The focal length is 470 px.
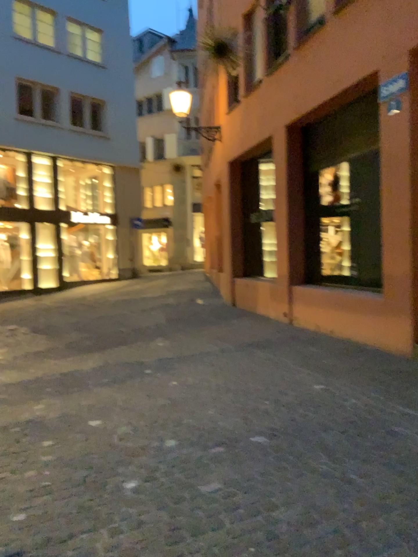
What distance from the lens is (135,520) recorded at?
2336 mm

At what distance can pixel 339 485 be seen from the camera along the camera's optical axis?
251cm

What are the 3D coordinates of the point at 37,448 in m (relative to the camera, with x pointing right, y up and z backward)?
(-1.23, -1.27, -3.36)

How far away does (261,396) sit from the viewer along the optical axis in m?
4.10

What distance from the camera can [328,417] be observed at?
11.4 feet

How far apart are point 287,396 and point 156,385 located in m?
1.39

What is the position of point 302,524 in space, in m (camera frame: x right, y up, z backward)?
(0.44, -1.18, -2.18)

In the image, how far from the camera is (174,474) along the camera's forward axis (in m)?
2.77

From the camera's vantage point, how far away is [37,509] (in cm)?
253

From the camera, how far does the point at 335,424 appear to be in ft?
11.0

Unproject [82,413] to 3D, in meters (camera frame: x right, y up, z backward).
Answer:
(-1.10, -1.24, -4.09)

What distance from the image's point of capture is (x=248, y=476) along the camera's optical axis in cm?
268

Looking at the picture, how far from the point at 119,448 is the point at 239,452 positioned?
855 mm

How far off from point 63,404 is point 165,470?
1909mm

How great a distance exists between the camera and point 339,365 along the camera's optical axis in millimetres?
4902
